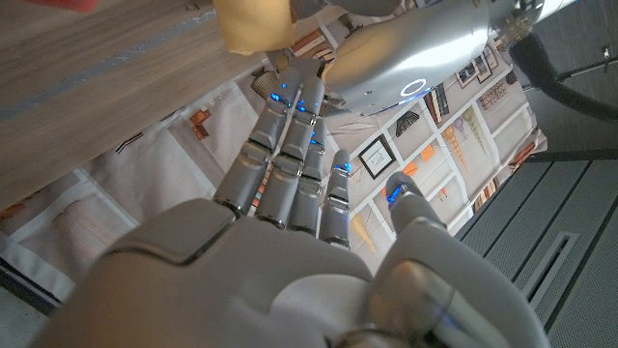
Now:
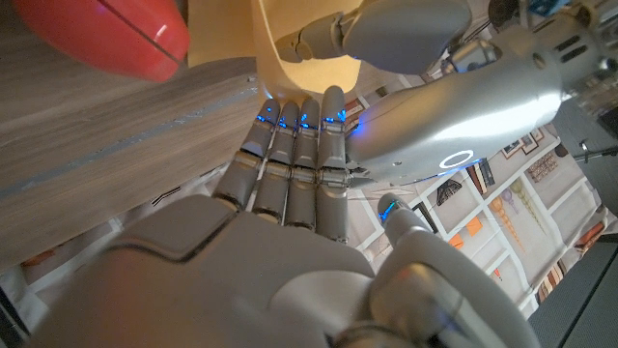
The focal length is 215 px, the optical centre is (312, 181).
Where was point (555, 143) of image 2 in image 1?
[507, 71]
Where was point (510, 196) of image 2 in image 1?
[461, 124]
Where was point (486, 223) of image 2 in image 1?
[438, 150]
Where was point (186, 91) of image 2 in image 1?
[120, 22]
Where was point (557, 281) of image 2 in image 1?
[490, 194]
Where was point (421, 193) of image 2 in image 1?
[382, 126]
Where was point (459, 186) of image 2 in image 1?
[416, 117]
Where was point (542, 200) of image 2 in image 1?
[488, 126]
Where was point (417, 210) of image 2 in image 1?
[378, 142]
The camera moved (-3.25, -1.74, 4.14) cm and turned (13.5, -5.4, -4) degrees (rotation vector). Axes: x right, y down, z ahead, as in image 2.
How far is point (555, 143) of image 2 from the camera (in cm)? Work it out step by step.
In image 1: (507, 71)
Lens distortion: small, but non-square pixels can throw off triangulation
Estimated depth ≈ 81.0 cm
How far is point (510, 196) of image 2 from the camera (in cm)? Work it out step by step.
In image 1: (461, 124)
Lens distortion: small
With the camera's turn undone = (461, 124) rotated by (-13.5, 5.4, 4) degrees = (490, 185)
Disparity in x = 490 − 510 = -20 px
Pixels from centre = 490 − 312 = 178 px
Depth = (focal length × move right − pixels from centre × move ahead) / disparity = (215 × (-3.25) − 178 × 4.14) / (-20) = (-698.75 − 736.92) / (-20) = -1435.67 / (-20) = 71.8 cm
